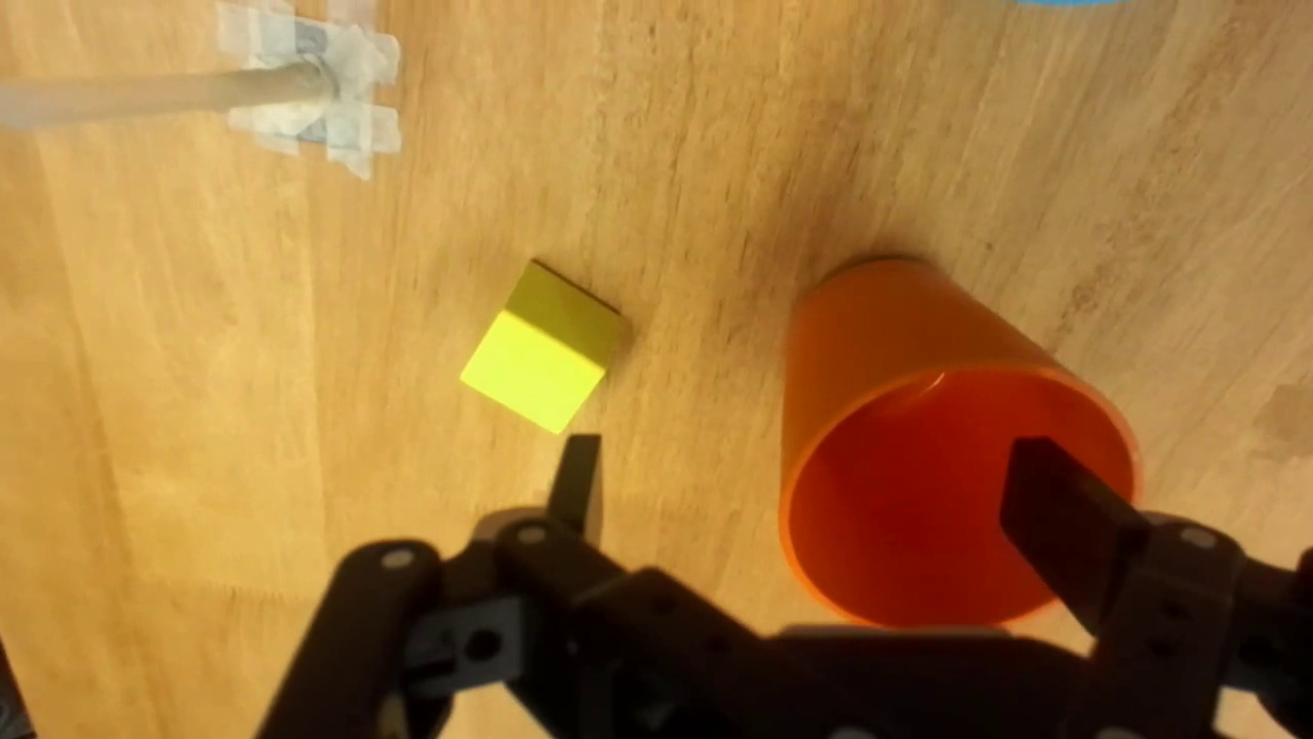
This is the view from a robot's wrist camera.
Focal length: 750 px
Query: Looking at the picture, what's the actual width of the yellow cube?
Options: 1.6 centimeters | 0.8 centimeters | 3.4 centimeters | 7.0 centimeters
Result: 3.4 centimeters
